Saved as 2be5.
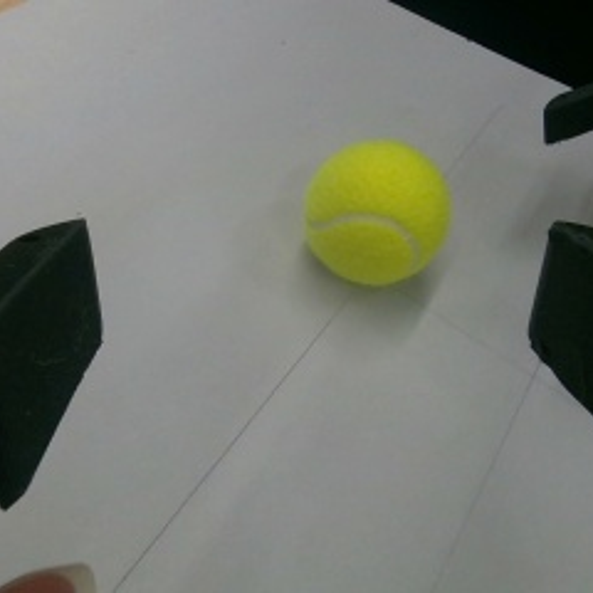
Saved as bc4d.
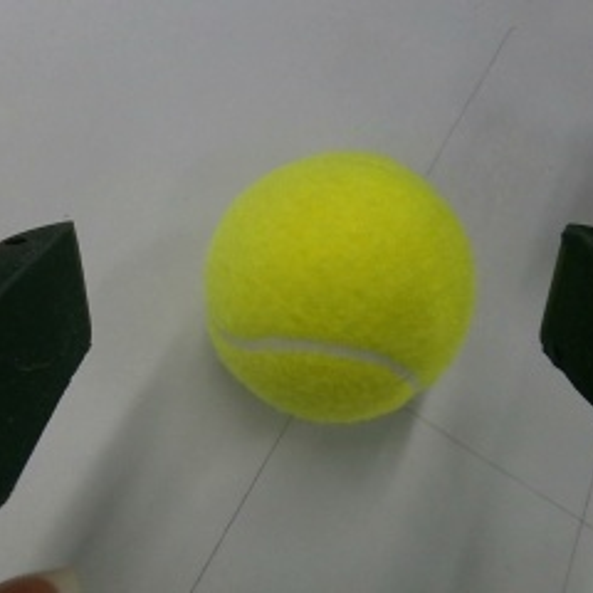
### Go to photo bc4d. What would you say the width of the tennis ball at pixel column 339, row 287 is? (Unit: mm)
About 60 millimetres across.

